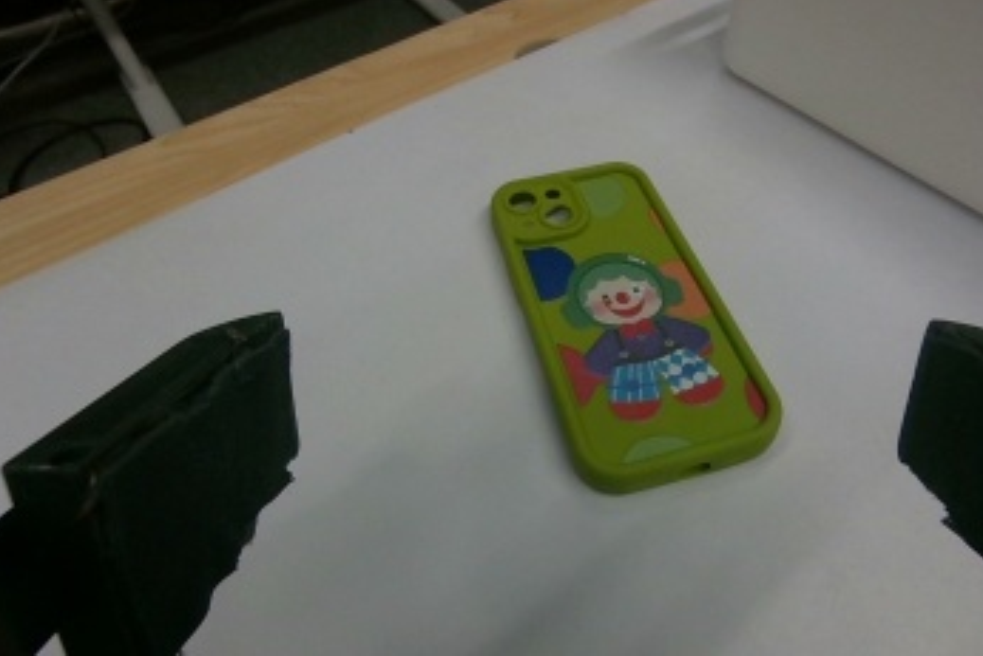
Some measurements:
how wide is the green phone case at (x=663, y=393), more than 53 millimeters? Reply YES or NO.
YES
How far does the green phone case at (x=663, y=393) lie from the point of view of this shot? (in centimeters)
about 21.9 centimeters
